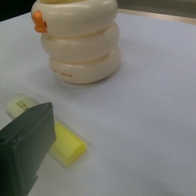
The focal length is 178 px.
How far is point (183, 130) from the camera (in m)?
0.17
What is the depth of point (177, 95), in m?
0.21
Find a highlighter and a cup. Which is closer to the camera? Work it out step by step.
Highlighter: at (60, 141), depth ≈ 15.4 cm
Cup: at (81, 38), depth ≈ 19.6 cm
Compare the depths: 15.4 < 19.6
Closer to the camera: highlighter
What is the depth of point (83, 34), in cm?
19.2
